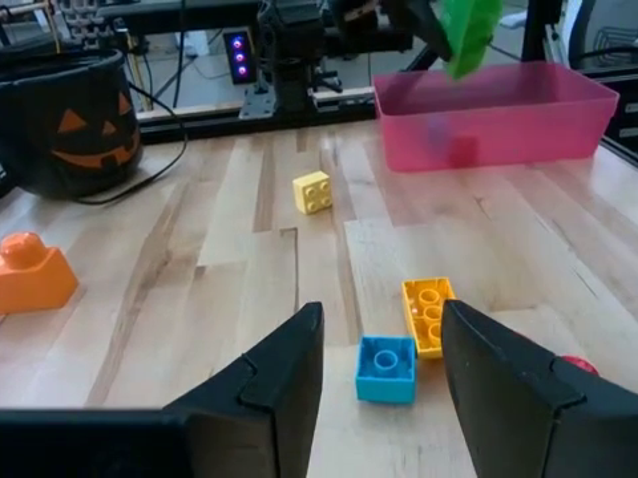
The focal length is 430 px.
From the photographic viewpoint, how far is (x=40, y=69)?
538 mm

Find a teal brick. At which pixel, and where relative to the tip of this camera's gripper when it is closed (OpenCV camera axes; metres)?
(386, 368), offset (0.020, 0.051, 0.124)

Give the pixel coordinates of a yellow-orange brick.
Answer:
[427, 315]

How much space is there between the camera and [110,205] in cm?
48.9

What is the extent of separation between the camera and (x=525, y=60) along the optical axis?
60.6 centimetres

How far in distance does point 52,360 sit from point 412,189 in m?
0.342

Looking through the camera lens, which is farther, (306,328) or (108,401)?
(108,401)

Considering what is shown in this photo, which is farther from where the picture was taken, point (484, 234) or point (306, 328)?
point (484, 234)

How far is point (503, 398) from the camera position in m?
0.072

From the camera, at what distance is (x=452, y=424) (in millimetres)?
225

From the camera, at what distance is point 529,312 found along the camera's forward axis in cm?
28.3

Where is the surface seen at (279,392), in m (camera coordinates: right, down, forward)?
(-0.006, 0.022, 0.063)

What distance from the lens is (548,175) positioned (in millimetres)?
439

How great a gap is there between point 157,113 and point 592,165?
0.604 m

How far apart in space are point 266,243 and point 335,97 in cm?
36.4

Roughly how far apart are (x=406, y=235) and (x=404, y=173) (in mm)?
127

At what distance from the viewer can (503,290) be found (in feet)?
1.001

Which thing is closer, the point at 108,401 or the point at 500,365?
the point at 500,365

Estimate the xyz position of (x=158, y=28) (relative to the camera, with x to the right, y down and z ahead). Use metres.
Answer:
(-0.381, -0.504, 1.054)
